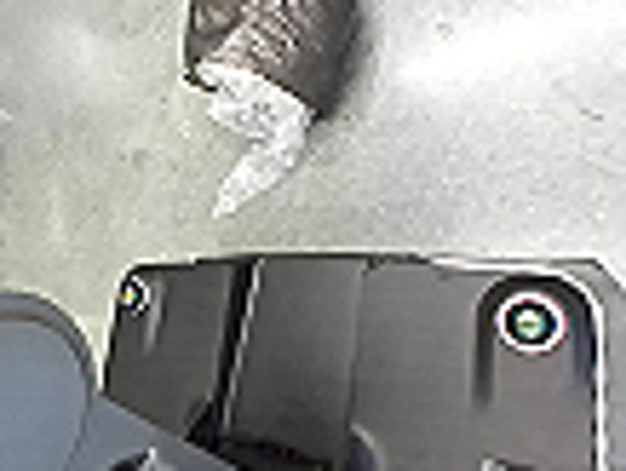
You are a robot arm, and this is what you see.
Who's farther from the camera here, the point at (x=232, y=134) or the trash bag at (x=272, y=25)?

I think the point at (x=232, y=134).

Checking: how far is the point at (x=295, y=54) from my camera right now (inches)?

Estimated at 32.9 inches.

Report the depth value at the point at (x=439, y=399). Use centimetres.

Maybe 53.2 centimetres.

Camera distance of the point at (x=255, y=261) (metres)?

Somewhere near 0.748 metres.

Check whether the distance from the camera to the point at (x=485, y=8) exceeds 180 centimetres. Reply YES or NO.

NO

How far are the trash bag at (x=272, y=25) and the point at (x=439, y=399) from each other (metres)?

Somewhere around 0.611 metres.

